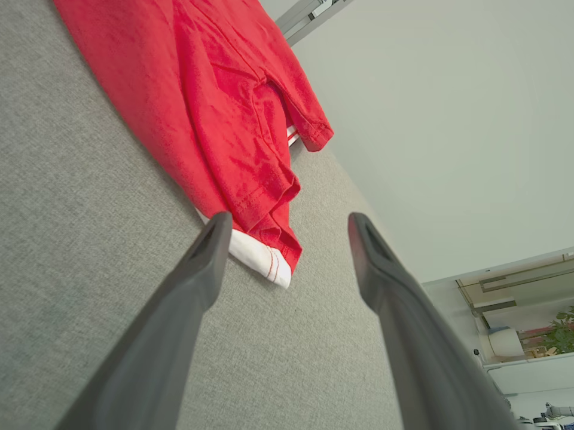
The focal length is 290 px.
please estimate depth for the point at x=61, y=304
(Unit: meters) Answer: 0.124 m
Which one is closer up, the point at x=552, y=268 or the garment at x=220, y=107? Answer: the garment at x=220, y=107
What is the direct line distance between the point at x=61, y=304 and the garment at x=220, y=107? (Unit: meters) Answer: 0.148 m
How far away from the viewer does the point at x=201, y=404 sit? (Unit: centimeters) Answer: 16.2 cm
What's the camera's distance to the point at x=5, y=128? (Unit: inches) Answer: 4.8 in
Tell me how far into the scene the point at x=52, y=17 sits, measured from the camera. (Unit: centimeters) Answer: 15.2 cm
